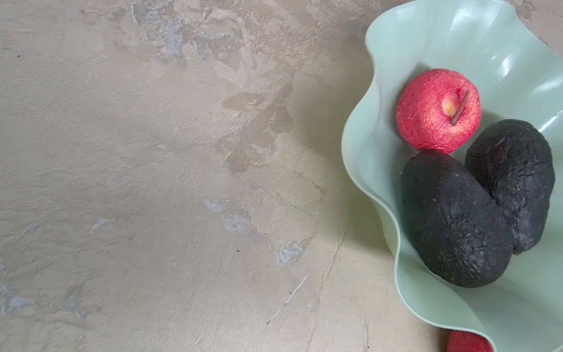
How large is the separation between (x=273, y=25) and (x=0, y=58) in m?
0.162

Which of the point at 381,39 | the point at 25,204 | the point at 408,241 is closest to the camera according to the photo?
the point at 25,204

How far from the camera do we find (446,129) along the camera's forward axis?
22.3 cm

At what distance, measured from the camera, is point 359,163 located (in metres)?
0.193

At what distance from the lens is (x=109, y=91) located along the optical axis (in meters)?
0.198

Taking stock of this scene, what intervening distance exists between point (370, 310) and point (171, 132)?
167 millimetres

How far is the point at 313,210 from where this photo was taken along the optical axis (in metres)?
0.225

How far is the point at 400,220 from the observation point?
0.787 feet

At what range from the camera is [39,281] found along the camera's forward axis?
16.3 centimetres

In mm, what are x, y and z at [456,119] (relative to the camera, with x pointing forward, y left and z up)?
(222, -116, 35)

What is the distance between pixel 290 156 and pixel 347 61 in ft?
0.307

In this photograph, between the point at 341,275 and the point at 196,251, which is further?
the point at 341,275

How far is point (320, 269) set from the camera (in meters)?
0.216

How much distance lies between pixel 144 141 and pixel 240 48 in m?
0.089

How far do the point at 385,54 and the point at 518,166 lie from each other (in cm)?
11.9

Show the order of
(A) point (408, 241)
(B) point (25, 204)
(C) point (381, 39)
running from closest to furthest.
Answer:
(B) point (25, 204) < (C) point (381, 39) < (A) point (408, 241)

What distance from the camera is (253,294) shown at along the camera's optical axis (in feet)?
0.645

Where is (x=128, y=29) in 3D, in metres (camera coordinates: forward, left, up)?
(0.212, 0.091, 0.081)

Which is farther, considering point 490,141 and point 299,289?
point 490,141

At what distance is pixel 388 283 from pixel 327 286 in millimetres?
49

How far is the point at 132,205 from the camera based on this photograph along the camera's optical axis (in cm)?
18.7

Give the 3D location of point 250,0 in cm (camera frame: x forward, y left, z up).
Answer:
(24.9, 2.1, 11.6)

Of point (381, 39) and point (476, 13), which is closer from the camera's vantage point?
point (381, 39)
